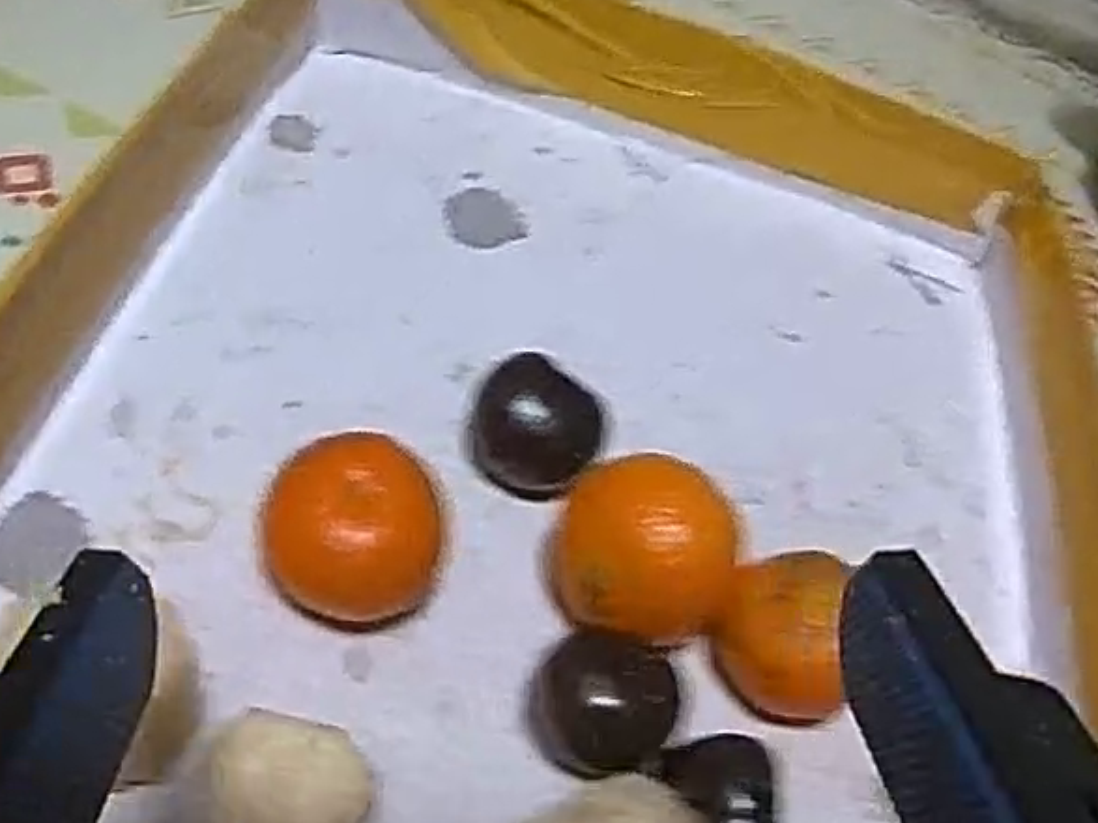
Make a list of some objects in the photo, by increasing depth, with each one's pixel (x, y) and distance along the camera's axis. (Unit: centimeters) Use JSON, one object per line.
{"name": "orange fruit", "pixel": [352, 526], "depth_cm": 19.5}
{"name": "orange fruit", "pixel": [775, 642], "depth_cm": 20.0}
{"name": "orange fruit", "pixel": [646, 547], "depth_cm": 20.1}
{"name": "dark brown ball", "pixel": [534, 427], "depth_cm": 23.2}

